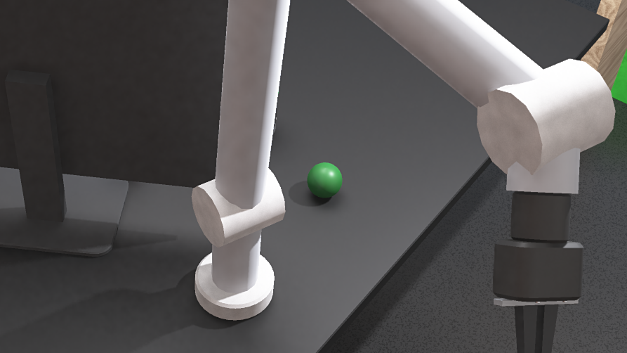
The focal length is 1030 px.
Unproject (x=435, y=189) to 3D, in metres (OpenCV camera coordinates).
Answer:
(0.202, 0.021, 1.697)

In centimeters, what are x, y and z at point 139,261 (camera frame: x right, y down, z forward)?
(-26.0, 12.8, 153.4)

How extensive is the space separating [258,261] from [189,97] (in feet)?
0.824

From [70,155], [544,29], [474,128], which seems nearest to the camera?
[70,155]

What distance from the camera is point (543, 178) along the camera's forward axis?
3.087 feet

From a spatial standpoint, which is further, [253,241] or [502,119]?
[253,241]

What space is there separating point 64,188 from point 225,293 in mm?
339

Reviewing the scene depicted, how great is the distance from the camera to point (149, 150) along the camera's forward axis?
1.483 metres

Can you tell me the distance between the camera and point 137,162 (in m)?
1.500

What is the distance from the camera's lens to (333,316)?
1.493m

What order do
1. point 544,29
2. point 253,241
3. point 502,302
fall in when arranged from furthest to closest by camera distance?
point 544,29 → point 253,241 → point 502,302

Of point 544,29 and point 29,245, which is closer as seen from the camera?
point 29,245

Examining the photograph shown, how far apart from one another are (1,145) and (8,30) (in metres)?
0.216

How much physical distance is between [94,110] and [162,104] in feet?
0.326

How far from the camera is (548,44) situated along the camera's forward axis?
2.011m

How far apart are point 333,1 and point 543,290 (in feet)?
3.978

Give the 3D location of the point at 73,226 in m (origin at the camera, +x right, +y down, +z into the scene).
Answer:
(-0.365, 0.076, 1.559)

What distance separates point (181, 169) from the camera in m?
1.504

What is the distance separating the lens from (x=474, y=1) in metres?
2.096

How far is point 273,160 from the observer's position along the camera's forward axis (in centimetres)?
171.3

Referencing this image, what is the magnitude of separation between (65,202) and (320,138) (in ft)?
1.471

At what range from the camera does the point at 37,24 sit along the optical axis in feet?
4.388
